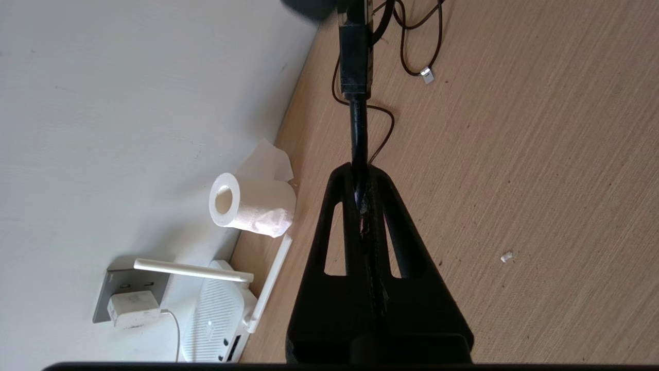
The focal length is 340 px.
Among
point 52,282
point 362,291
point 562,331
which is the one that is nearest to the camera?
point 362,291

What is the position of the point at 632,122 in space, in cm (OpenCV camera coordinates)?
(22.8, -5.1, 25.5)

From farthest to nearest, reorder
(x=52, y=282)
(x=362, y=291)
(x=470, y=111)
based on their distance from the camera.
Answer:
(x=52, y=282) → (x=470, y=111) → (x=362, y=291)

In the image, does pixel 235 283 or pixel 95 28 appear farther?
pixel 235 283

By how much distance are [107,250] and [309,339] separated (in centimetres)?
49.2

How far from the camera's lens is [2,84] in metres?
0.327

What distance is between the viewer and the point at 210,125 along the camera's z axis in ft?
1.557

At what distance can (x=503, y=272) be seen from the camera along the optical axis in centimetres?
30.2

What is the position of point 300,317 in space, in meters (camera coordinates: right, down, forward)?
(-0.007, 0.028, 0.074)

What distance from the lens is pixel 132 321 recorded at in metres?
0.472

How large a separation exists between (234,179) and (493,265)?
0.314 m

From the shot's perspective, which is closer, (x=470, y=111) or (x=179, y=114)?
(x=470, y=111)

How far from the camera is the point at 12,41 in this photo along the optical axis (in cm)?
32.0

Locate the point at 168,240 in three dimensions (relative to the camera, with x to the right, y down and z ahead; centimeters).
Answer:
(-24.8, 7.8, 50.5)

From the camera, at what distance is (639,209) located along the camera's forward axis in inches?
9.72

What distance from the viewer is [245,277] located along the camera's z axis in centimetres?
51.9

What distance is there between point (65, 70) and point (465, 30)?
0.425m

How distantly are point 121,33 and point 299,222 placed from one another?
312 mm

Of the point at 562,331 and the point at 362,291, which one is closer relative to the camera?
the point at 362,291

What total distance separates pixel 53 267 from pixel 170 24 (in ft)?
1.103

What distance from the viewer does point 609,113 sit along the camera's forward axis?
0.869ft

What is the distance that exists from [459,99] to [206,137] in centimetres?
33.8

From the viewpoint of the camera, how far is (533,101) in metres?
0.302
